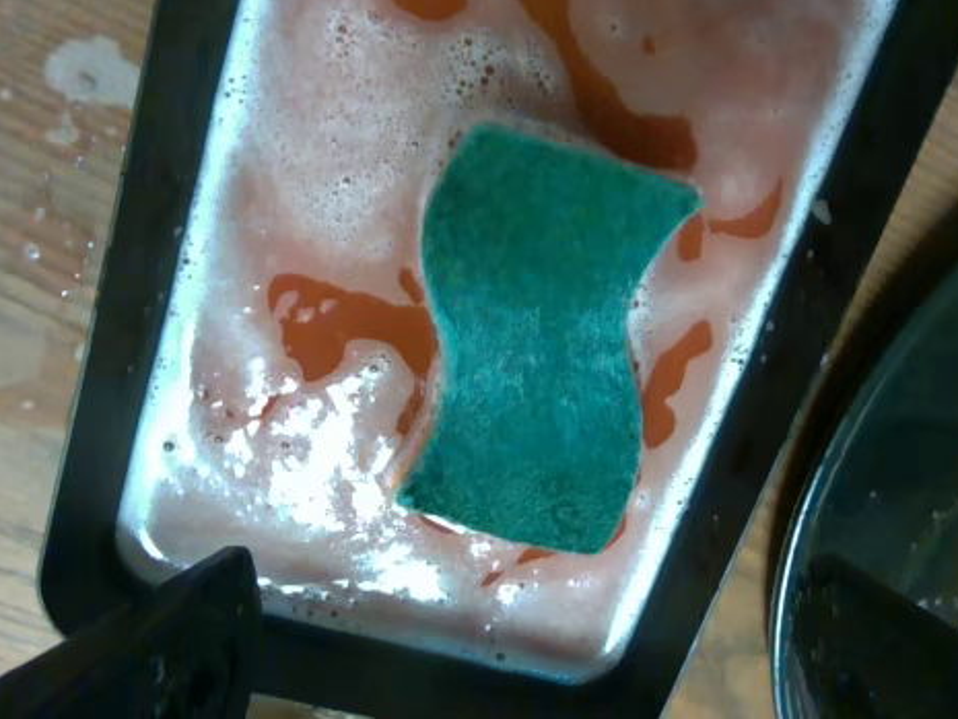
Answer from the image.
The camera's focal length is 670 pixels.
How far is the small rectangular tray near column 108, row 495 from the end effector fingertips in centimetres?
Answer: Around 16.6 centimeters.
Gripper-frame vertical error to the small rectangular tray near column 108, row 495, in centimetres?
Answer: Down: 5.7 centimeters.
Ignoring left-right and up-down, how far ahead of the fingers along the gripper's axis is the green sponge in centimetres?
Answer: Around 9.3 centimeters.
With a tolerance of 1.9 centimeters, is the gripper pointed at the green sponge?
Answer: Yes.
